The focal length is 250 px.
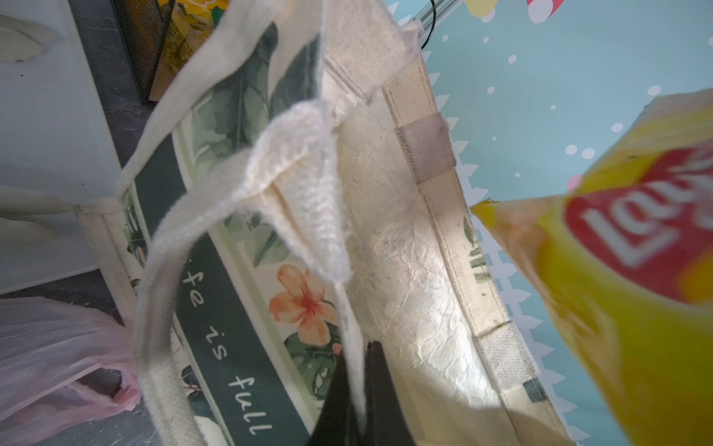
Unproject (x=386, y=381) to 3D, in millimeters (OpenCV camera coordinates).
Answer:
(7, 45, 72)

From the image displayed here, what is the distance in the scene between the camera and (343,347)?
0.077m

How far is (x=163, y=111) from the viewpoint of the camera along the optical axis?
0.115m

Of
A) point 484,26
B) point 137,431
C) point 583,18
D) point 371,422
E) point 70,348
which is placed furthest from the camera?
point 484,26

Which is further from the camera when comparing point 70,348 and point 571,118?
point 571,118

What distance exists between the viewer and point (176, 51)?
0.248 m

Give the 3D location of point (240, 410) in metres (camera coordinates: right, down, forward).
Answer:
(-0.065, 0.097, 0.133)

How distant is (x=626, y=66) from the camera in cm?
43.5

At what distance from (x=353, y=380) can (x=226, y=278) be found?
8.4cm

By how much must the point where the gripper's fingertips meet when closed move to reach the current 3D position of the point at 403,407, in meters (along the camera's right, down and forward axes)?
(0.022, 0.038, 0.029)

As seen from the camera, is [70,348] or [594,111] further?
[594,111]

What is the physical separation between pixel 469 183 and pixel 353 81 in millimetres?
593

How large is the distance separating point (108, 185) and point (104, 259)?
0.204 ft

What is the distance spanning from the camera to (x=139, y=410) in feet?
0.624

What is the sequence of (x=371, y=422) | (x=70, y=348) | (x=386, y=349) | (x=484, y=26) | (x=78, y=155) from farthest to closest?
1. (x=484, y=26)
2. (x=78, y=155)
3. (x=70, y=348)
4. (x=386, y=349)
5. (x=371, y=422)

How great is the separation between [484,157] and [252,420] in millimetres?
622

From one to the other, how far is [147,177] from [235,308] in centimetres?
8.0

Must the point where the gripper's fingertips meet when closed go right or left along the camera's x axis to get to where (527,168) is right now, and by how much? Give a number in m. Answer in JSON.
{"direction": "right", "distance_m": 0.363}

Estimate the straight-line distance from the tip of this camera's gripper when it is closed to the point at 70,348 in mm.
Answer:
197

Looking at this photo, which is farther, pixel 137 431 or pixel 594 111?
pixel 594 111

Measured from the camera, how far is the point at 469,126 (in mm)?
604

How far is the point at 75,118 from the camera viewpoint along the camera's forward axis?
0.214 m

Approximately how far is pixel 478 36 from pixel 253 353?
0.705 meters

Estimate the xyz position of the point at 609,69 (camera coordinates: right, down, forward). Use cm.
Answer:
(44.9, -24.6, 44.9)

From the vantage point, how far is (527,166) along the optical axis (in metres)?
0.542

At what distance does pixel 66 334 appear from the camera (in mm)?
161

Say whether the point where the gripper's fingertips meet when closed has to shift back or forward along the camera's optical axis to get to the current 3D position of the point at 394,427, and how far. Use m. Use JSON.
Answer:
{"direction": "back", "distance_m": 0.036}
